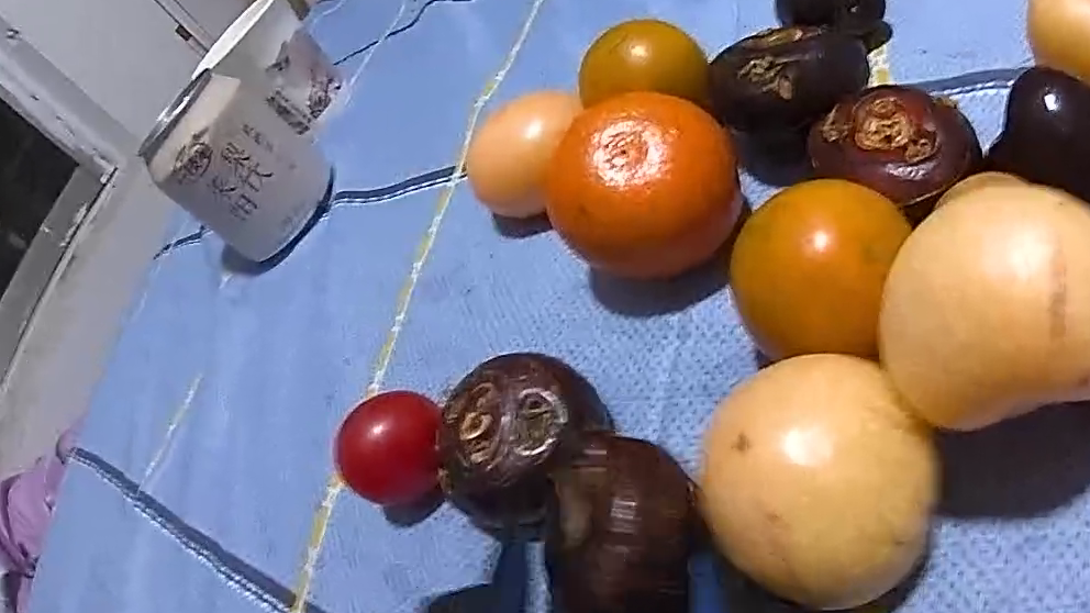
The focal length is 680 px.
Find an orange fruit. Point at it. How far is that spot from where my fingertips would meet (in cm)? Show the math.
Where the fingertips would meet: pixel (617, 555), depth ≈ 12.9 cm
Orange fruit: pixel (640, 178), depth ≈ 14.3 cm
Forward = object depth - fingertip depth = 14.3 - 12.9 = 1.4 cm
Right of the fingertips ≈ 0.5 cm
Down from the fingertips ≈ -7.8 cm
Straight-line distance = √(forward² + right² + down²) = √(1.4² + 0.5² + (-7.8)²) = 7.9 cm
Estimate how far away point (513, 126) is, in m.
0.189
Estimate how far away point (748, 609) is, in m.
0.093
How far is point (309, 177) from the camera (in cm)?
29.6
